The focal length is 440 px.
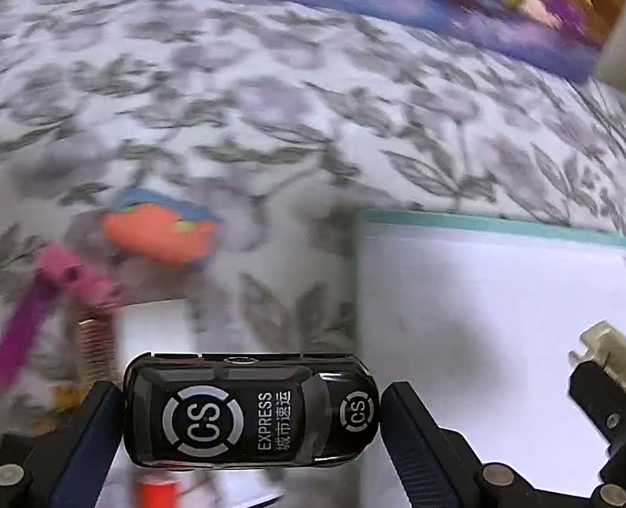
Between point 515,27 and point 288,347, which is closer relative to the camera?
point 288,347

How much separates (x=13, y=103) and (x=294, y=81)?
0.807 feet

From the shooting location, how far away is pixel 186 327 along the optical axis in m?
0.223

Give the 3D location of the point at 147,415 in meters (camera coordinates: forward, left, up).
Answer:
(0.095, 0.039, -0.039)

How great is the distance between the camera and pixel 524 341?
27.4 centimetres

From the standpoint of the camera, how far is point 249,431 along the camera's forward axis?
99 mm

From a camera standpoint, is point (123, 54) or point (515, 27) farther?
point (515, 27)

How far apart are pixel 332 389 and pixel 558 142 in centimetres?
38.6

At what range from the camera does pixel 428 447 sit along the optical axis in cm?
8.7

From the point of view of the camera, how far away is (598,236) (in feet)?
0.977

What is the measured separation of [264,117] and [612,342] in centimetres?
27.0

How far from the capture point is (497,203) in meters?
0.323

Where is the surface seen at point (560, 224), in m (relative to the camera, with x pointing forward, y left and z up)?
(0.329, -0.212, 0.027)

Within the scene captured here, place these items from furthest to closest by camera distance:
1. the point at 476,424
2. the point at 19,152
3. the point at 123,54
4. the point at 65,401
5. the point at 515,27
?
the point at 515,27, the point at 123,54, the point at 19,152, the point at 476,424, the point at 65,401

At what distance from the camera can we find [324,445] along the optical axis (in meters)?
0.106

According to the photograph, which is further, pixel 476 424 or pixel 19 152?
pixel 19 152

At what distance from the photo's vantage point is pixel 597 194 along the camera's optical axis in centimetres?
35.6

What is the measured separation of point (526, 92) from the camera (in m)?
0.399

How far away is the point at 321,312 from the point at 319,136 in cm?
13.6

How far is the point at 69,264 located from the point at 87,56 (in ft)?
0.823

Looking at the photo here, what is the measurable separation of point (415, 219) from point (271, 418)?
19.7 cm

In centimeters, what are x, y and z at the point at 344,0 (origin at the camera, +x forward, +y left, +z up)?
(39.4, -4.0, 26.0)

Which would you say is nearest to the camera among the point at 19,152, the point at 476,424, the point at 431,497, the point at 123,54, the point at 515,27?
the point at 431,497
